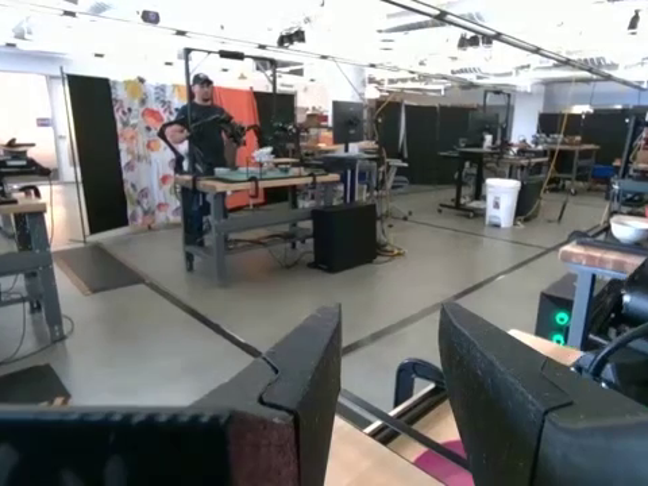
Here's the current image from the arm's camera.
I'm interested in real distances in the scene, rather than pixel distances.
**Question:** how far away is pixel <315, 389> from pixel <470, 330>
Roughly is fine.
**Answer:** roughly 4cm

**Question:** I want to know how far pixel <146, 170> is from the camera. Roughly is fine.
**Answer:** roughly 539cm

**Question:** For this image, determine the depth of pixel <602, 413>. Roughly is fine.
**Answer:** roughly 5cm

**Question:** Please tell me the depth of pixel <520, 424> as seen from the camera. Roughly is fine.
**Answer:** roughly 6cm

